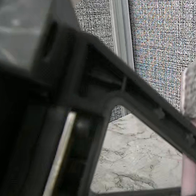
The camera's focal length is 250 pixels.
Compared with pixel (150,20), is pixel (188,23) farther from the camera?
no

Please report the distance between the lens and pixel (138,112).
about 8.3 cm

What's the distance from my viewpoint to pixel (183,11)?
about 56.4 cm

Tell me if pixel (184,153) is nearer to the camera than 5 cm.
no

Could you work out the distance between pixel (138,112) and pixel (150,20)?
about 63.2 cm

